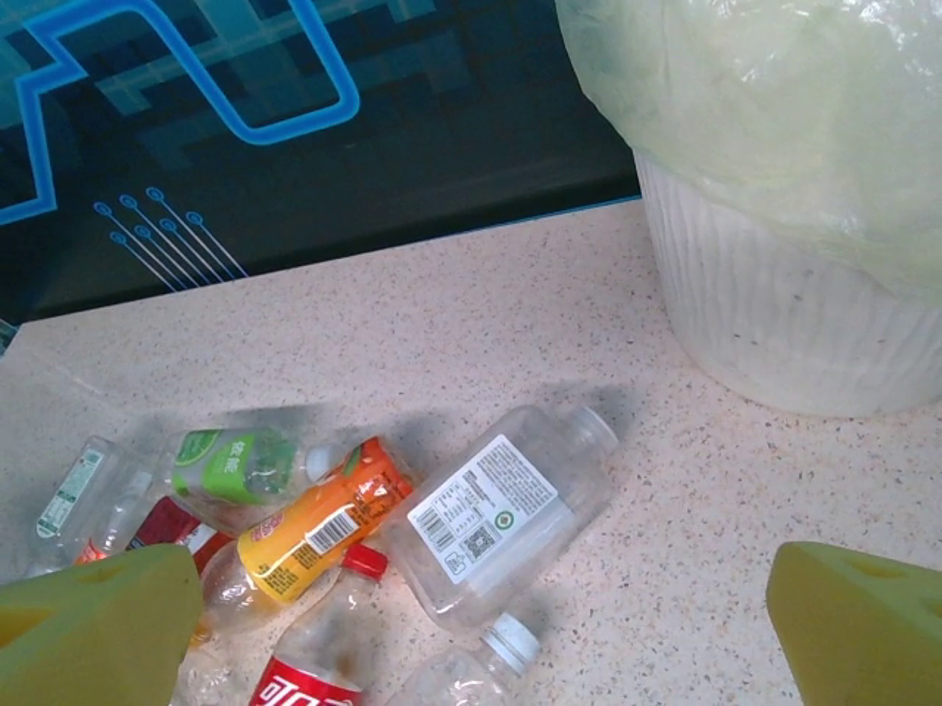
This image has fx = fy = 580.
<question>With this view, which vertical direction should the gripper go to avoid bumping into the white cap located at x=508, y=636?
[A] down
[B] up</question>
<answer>B</answer>
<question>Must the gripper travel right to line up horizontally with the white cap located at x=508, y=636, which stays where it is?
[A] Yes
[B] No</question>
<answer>A</answer>
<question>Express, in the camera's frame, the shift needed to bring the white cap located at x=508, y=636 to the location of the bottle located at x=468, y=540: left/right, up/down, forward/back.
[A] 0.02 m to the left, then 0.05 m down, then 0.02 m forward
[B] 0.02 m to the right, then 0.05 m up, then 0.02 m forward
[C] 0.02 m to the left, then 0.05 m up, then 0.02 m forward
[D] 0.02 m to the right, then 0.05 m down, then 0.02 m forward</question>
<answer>C</answer>
